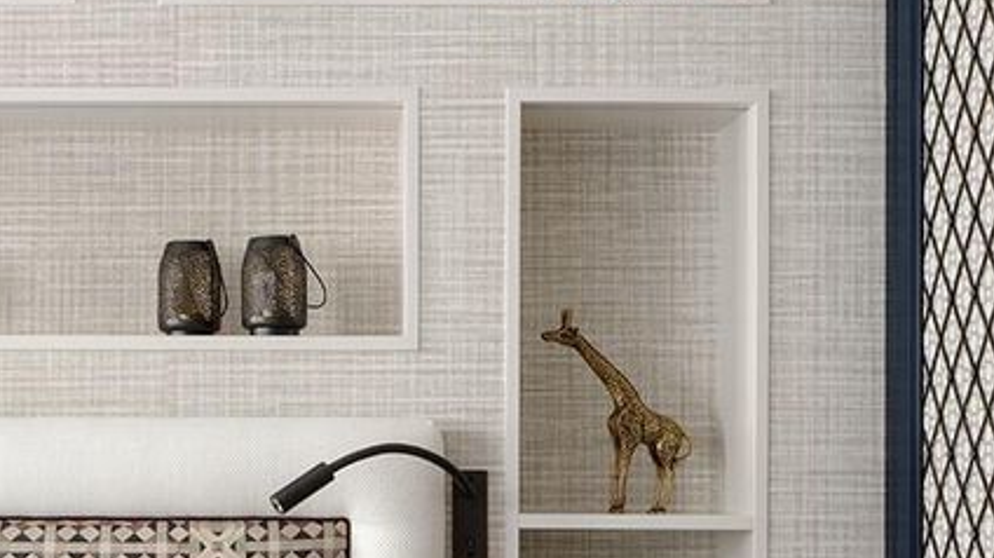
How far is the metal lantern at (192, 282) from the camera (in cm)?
244.7
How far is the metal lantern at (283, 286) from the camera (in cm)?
243.9
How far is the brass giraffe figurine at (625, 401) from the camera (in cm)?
250.8
